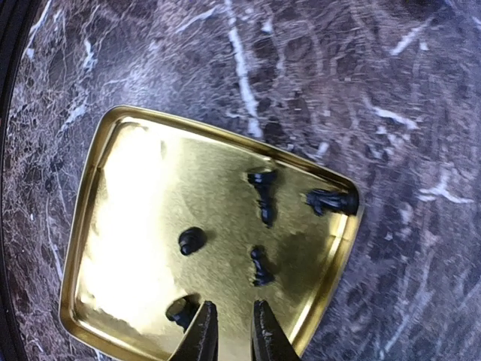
Tell me the horizontal and vertical moves to align the end effector with the gold tray at (164, 174). (in centimetres) Round it. -> The move is 4 cm to the left and 2 cm up.
Camera view: the small pawn at (264, 277) left or right of the gripper? -> Right, no doubt.
What advance is still needed to bring the fingertips level with the small pawn at (264, 277) in centimetres? Round it. -> Something like 5 cm.
Give me the range from the camera to the gold tray at (164, 174). (in centimetres) Round it. -> It's 16 cm away.
